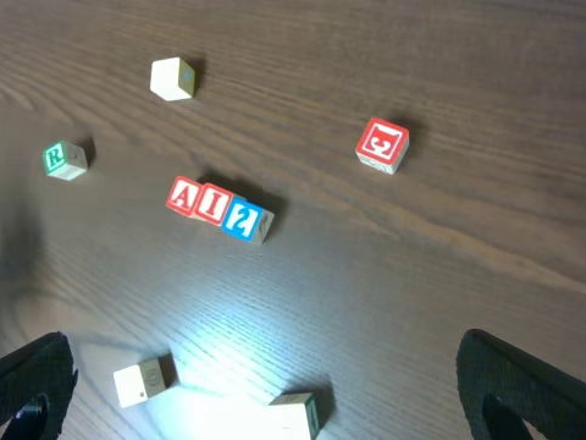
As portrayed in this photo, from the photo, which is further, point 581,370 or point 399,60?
point 399,60

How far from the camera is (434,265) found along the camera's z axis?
0.31 metres

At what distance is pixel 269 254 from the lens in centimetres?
34.6

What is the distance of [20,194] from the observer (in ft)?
1.46

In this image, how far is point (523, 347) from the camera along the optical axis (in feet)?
0.94

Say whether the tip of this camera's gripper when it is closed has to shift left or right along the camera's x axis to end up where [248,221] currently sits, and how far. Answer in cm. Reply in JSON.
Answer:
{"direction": "left", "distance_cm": 2.9}

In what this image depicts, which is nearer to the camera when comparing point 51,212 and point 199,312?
point 199,312

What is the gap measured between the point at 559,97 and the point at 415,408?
9.78 inches

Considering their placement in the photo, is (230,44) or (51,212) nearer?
(230,44)

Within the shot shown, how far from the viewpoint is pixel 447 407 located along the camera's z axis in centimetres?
29.3

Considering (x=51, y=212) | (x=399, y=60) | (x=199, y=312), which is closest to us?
(x=399, y=60)

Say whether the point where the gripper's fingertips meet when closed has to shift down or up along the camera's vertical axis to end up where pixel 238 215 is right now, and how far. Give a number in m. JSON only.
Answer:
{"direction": "up", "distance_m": 0.038}

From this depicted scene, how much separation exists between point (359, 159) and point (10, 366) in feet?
0.94

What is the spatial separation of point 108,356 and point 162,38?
33.5cm

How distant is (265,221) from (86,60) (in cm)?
30.4

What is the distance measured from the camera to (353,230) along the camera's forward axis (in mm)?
328

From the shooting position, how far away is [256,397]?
1.097 feet

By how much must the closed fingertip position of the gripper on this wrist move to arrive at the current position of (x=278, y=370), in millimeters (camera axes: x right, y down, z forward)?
(-4, 92, 237)

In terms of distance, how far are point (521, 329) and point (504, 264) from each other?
0.148 ft

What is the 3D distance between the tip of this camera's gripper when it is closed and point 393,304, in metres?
0.24

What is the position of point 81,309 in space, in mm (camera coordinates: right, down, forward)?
(-223, 95, 398)

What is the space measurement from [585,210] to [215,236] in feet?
0.93

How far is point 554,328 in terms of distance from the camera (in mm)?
281

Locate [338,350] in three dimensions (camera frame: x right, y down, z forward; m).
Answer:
(0.036, 0.104, 0.320)

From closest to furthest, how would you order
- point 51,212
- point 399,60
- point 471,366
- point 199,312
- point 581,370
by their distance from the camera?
1. point 471,366
2. point 581,370
3. point 399,60
4. point 199,312
5. point 51,212

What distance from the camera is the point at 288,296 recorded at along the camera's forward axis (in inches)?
13.25

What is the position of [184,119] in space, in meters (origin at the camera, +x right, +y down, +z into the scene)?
(-0.109, -0.101, 0.389)
